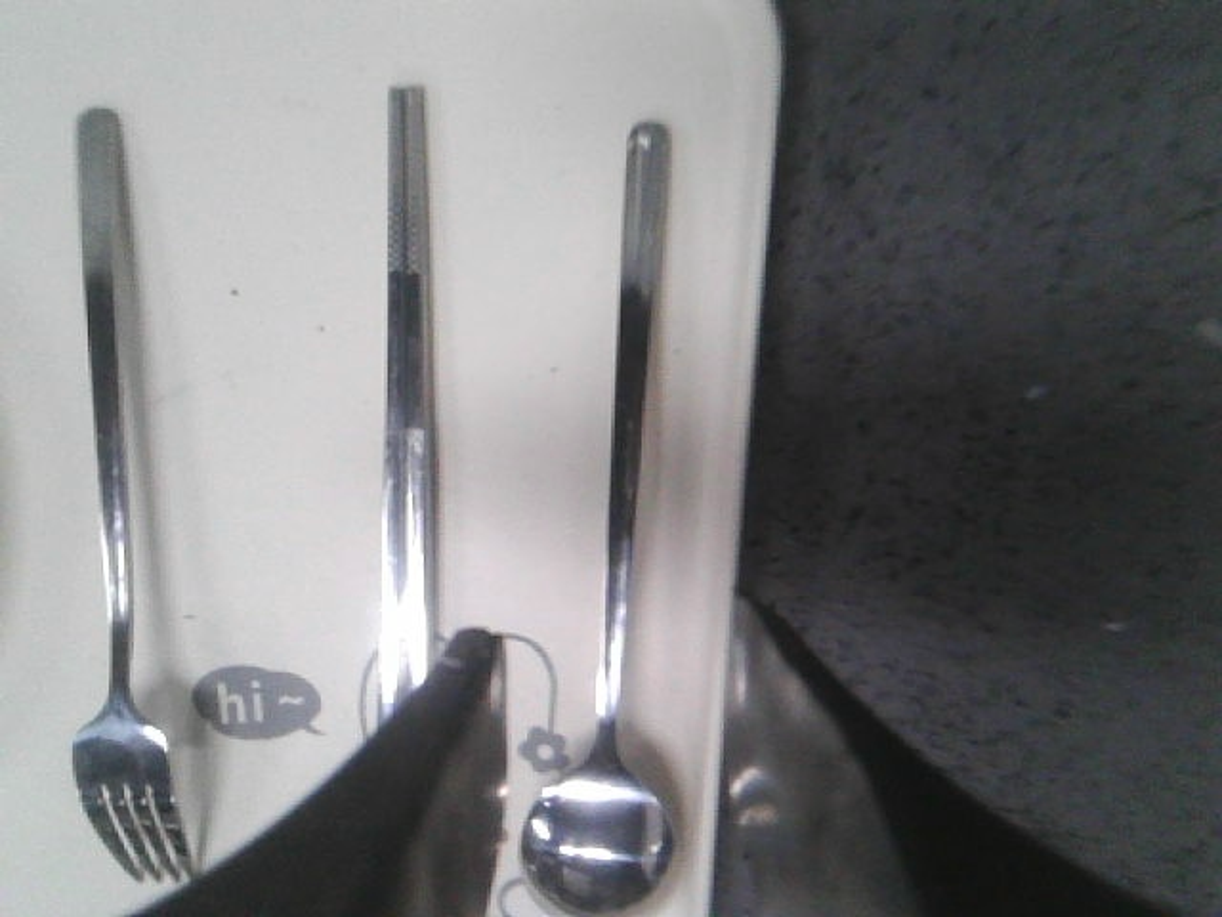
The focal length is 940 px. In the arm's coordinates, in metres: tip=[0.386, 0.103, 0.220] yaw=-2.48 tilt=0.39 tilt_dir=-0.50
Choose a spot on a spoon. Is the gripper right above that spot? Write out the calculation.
Spoon: pixel (596, 835)
Spot straight below the gripper: (695, 571)
Offset right in the image ≈ -0.024 m
Offset up in the image ≈ -0.062 m
Image right, in the arm's axes = (cos(yaw), sin(yaw)) = (cos(-2.48), sin(-2.48)) = (-0.789, -0.614)
Image up, in the arm's axes = (-sin(yaw), cos(yaw)) = (0.614, -0.789)
Move = offset right * image right + offset up * image up = -0.024 * (-0.789, -0.614) + (-0.062) * (0.614, -0.789) = (-0.019, 0.064) m
Goal = tip + move = (0.386, 0.103) + (-0.019, 0.064) = (0.367, 0.167) m
Length of the move = sqrt((-0.019)^2 + 0.064^2) = 0.067 m
Lined up (within 0.02 m)? 0.067 >= 0.02, so no
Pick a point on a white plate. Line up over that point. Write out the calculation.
White plate: pixel (252, 104)
Spot straight below the gripper: (695, 571)
Offset right in the image ≈ -0.099 m
Offset up in the image ≈ 0.110 m
Image right, in the arm's axes = (cos(yaw), sin(yaw)) = (cos(-2.48), sin(-2.48)) = (-0.789, -0.614)
Image up, in the arm's axes = (-sin(yaw), cos(yaw)) = (0.614, -0.789)
Move = offset right * image right + offset up * image up = -0.099 * (-0.789, -0.614) + 0.110 * (0.614, -0.789) = (0.146, -0.026) m
Goal = tip + move = (0.386, 0.103) + (0.146, -0.026) = (0.532, 0.077) m
Length of the move = sqrt(0.146^2 + (-0.026)^2) = 0.148 m
Lined up to begin with (within 0.02 m)? 0.148 >= 0.02, so no
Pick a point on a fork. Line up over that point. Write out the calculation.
Fork: pixel (121, 753)
Spot straight below the gripper: (695, 571)
Offset right in the image ≈ -0.132 m
Offset up in the image ≈ -0.039 m
Image right, in the arm's axes = (cos(yaw), sin(yaw)) = (cos(-2.48), sin(-2.48)) = (-0.789, -0.614)
Image up, in the arm's axes = (-sin(yaw), cos(yaw)) = (0.614, -0.789)
Move = offset right * image right + offset up * image up = -0.132 * (-0.789, -0.614) + (-0.039) * (0.614, -0.789) = (0.080, 0.112) m
Goal = tip + move = (0.386, 0.103) + (0.080, 0.112) = (0.466, 0.215) m
Length of the move = sqrt(0.080^2 + 0.112^2) = 0.138 m
Lined up to begin with (within 0.02 m)? 0.138 >= 0.02, so no
